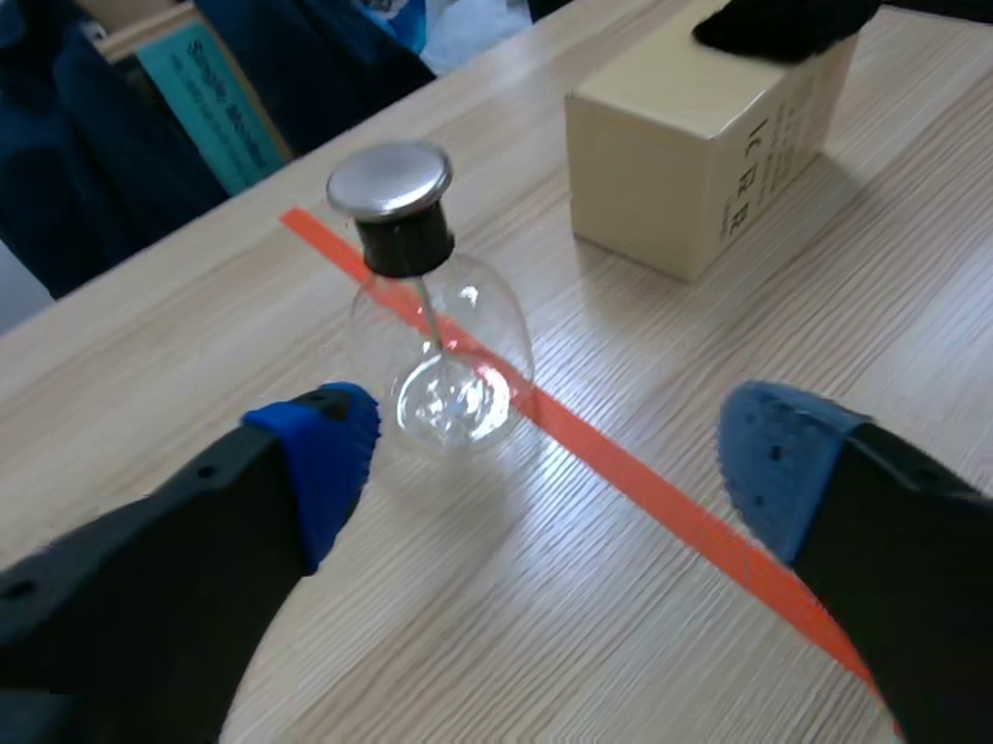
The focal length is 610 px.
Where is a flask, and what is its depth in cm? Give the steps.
Location: (439, 341)
Endpoints: (349, 330), (494, 269)
Apparent span = sqrt((494 - 349)^2 + (330 - 269)^2) = 157 px
Physical span ≈ 7.6 cm
Depth = focal length * physical span / apparent span = 610 * 7.6 / 157 = 29.5 cm
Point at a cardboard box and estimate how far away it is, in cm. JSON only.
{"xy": [688, 135], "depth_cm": 31.0}
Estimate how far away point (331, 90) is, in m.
0.58
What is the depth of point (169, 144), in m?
0.51
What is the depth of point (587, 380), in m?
0.35
